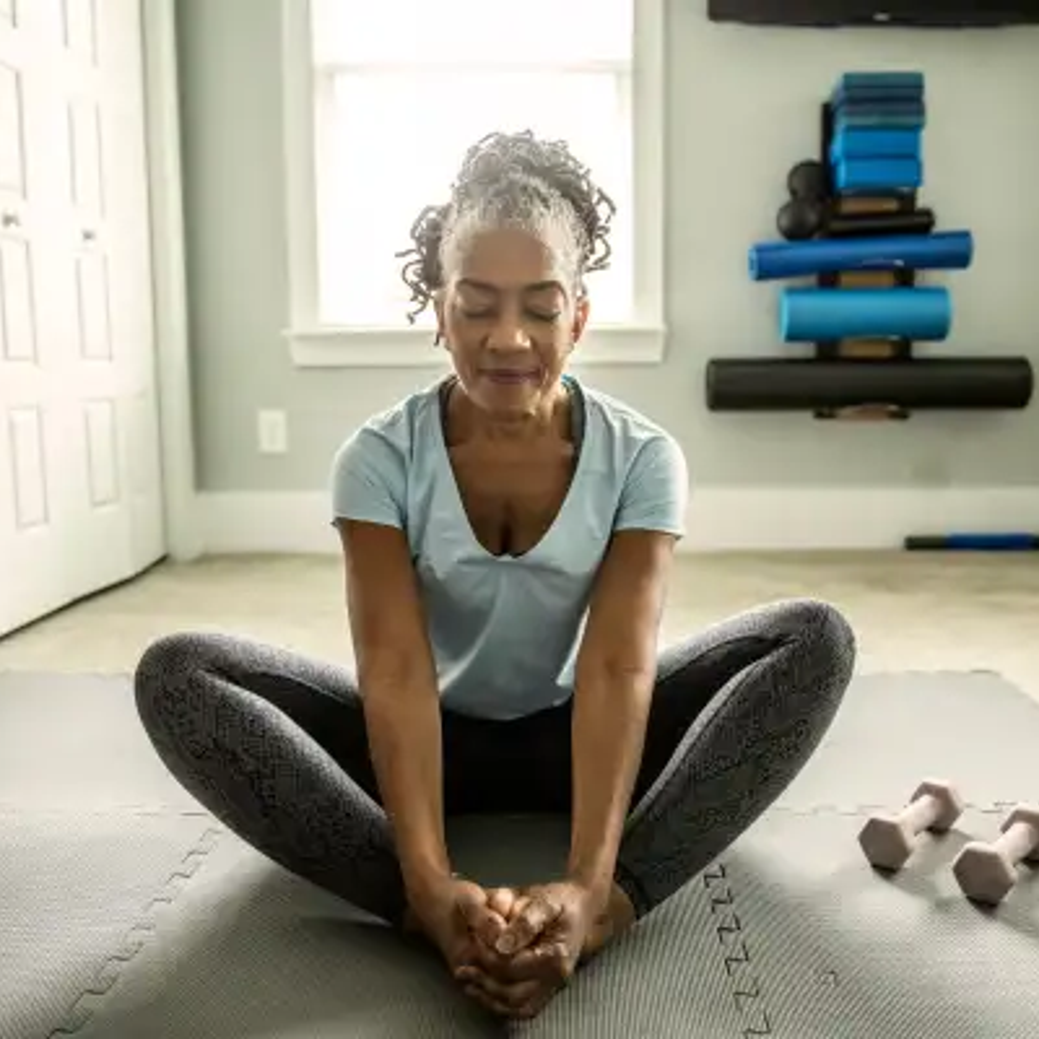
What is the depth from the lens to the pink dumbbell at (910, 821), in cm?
125.3
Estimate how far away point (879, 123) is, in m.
2.939
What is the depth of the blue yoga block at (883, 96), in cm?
294.1
